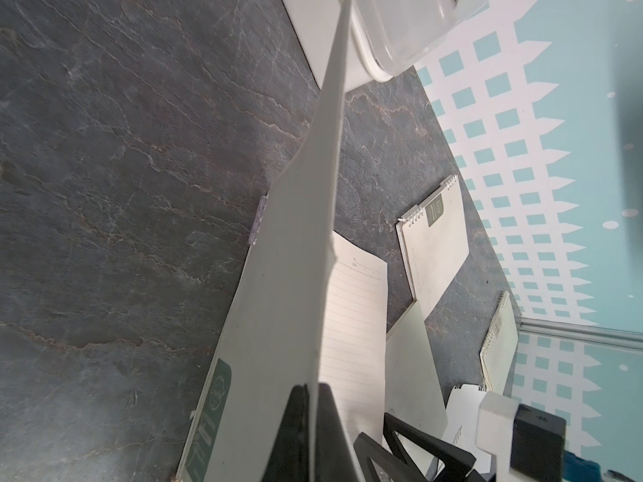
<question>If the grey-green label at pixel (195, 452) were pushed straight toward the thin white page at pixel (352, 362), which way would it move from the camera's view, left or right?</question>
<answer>right</answer>
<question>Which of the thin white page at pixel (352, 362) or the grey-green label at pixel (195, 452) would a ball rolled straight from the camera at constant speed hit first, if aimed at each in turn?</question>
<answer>the grey-green label</answer>
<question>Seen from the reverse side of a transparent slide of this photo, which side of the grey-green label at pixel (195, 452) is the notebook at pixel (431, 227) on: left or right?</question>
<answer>left</answer>
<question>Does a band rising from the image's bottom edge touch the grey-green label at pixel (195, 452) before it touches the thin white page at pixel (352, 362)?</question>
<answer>yes</answer>
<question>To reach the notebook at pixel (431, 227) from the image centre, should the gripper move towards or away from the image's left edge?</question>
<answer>away from</answer>
